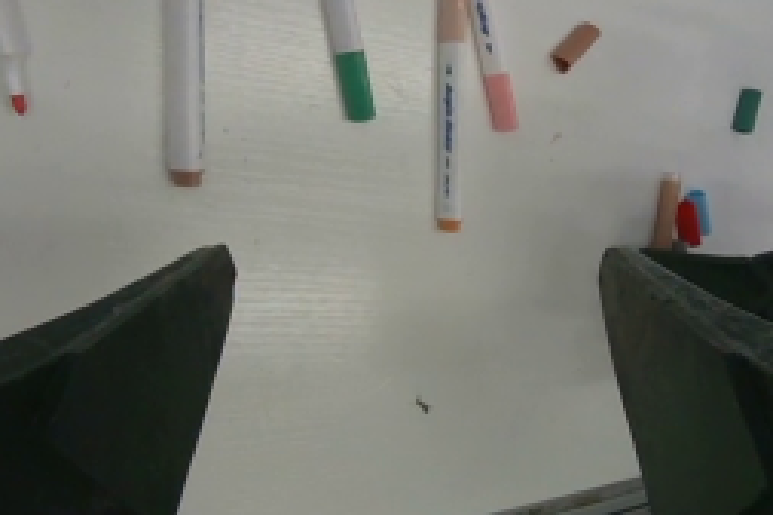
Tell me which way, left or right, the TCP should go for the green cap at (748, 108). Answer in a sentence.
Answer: With respect to the fingers, the green cap at (748, 108) is located on the right.
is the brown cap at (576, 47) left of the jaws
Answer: no
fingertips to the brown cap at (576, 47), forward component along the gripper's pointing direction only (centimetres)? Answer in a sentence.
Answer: The along-axis distance from the fingertips to the brown cap at (576, 47) works out to 20.8 centimetres.
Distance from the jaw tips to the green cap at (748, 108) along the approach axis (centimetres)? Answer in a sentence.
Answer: The remaining forward travel before the fingers are even with the green cap at (748, 108) is 25.5 centimetres.
